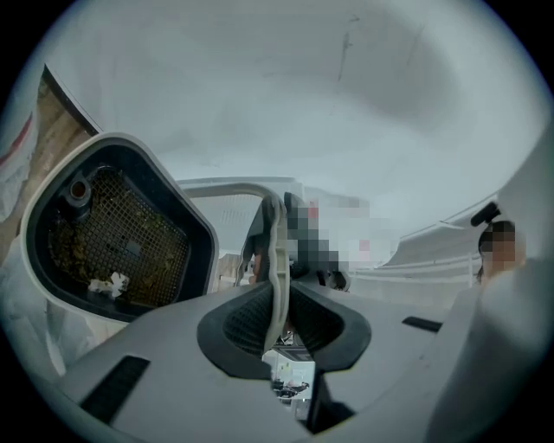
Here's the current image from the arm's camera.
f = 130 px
What distance separates the point at (338, 192) from the point at (371, 189) (cm)? Answer in a sentence.
Answer:
The segment joining the point at (338, 192) and the point at (371, 189) has a length of 14.4 centimetres.
Estimate the camera's range to the point at (388, 285). Measure in cm. Answer in a sentence.
Answer:
The camera's distance to the point at (388, 285) comes out to 188.7 centimetres.
Give a pixel on the thin grey handle, and its distance along the optical axis in cm.
Answer:
(276, 250), 11.1 centimetres
